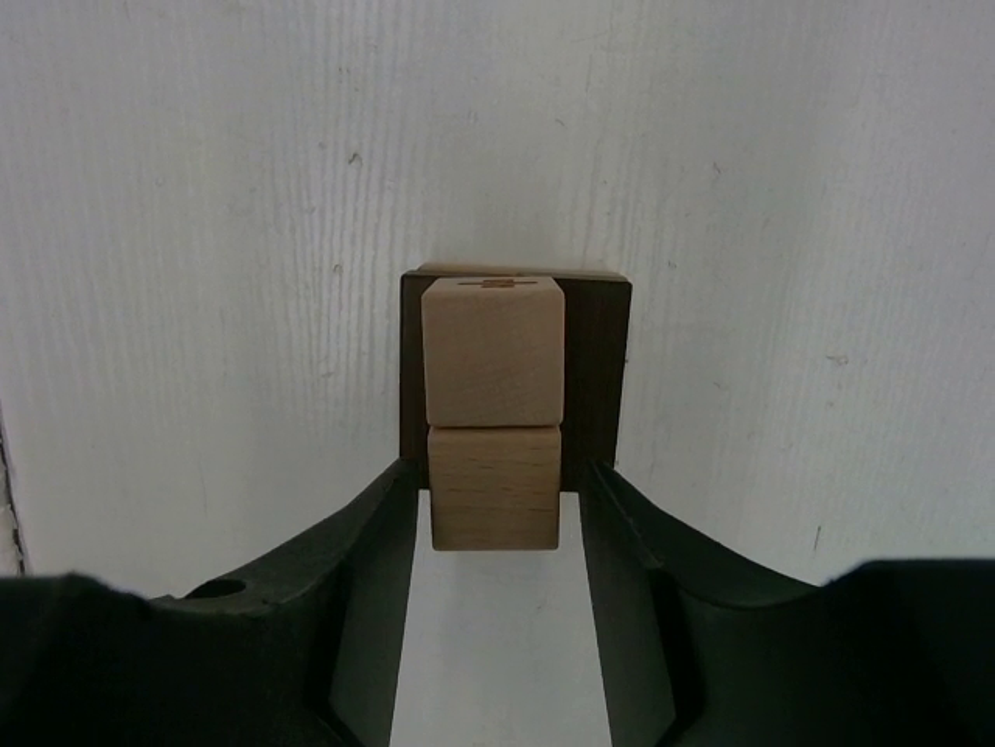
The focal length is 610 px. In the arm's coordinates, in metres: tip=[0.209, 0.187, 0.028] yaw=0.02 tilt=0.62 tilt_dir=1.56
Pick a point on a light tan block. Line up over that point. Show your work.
Light tan block: pixel (492, 413)
Where the gripper would land: (504, 456)
Error right in the picture ≈ -0.003 m
Error up in the picture ≈ 0.015 m
Picture right, in the arm's axes = (cos(yaw), sin(yaw)) = (cos(0.02), sin(0.02)) = (1.000, 0.020)
Picture up, in the arm's axes = (-sin(yaw), cos(yaw)) = (-0.020, 1.000)
Move = error right × picture right + error up × picture up = -0.003 × (1.000, 0.020) + 0.015 × (-0.020, 1.000) = (-0.003, 0.015) m
Goal = tip + move = (0.209, 0.187) + (-0.003, 0.015) = (0.206, 0.202) m
Length of the move = √((-0.003)² + 0.015²) = 0.015 m
Already lined up (within 0.02 m)? 0.015 < 0.02, so yes
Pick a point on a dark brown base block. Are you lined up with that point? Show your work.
Dark brown base block: pixel (596, 374)
Where the gripper would land: (504, 456)
Error right in the picture ≈ 0.024 m
Error up in the picture ≈ 0.017 m
Picture right, in the arm's axes = (cos(yaw), sin(yaw)) = (cos(0.02), sin(0.02)) = (1.000, 0.020)
Picture up, in the arm's axes = (-sin(yaw), cos(yaw)) = (-0.020, 1.000)
Move = error right × picture right + error up × picture up = 0.024 × (1.000, 0.020) + 0.017 × (-0.020, 1.000) = (0.024, 0.017) m
Goal = tip + move = (0.209, 0.187) + (0.024, 0.017) = (0.233, 0.204) m
Length of the move = √(0.024² + 0.017²) = 0.029 m
Lined up (within 0.02 m)? 0.029 ≥ 0.02, so no
